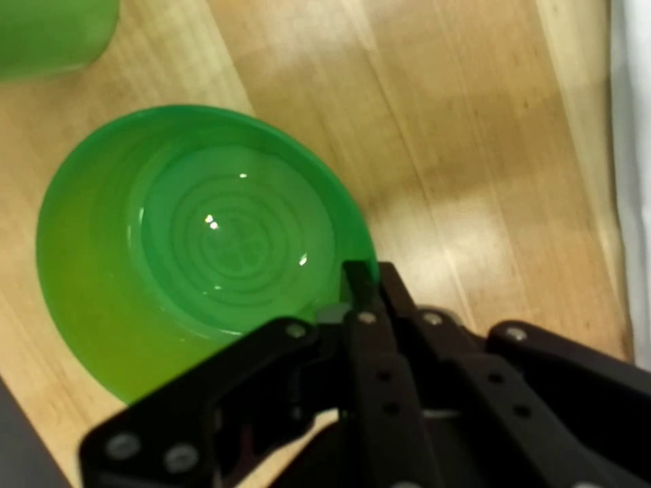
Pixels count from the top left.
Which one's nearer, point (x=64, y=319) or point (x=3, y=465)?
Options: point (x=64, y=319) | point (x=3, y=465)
point (x=64, y=319)

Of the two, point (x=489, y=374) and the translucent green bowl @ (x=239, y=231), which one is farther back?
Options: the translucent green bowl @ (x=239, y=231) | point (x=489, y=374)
the translucent green bowl @ (x=239, y=231)

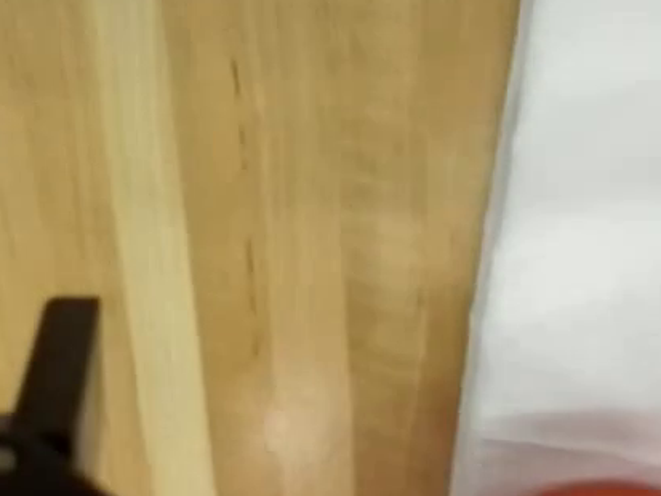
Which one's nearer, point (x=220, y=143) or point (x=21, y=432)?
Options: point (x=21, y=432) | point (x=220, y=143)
point (x=21, y=432)

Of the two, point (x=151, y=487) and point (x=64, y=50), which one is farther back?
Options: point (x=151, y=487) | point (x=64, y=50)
point (x=151, y=487)

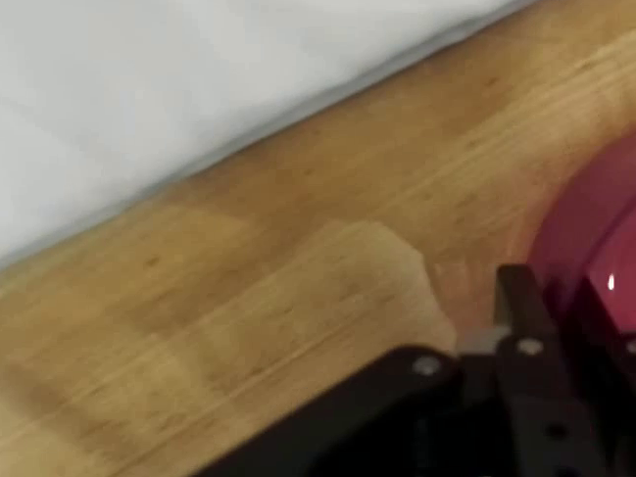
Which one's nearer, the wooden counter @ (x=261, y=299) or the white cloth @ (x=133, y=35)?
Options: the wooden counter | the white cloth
the white cloth

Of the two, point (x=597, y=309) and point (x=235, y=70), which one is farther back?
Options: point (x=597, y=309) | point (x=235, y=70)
point (x=235, y=70)

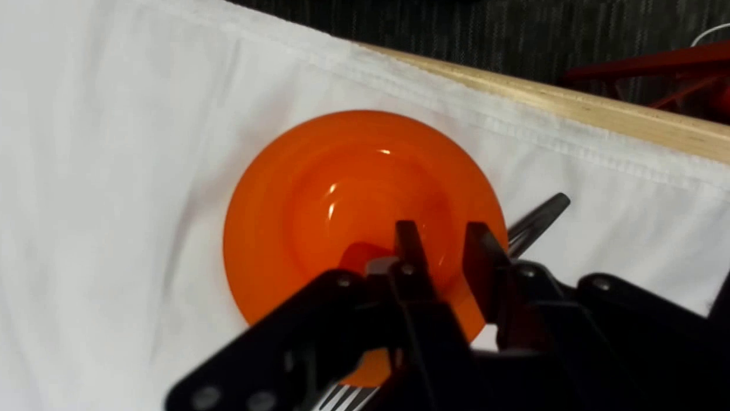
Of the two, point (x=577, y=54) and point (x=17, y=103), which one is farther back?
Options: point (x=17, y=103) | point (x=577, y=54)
point (x=577, y=54)

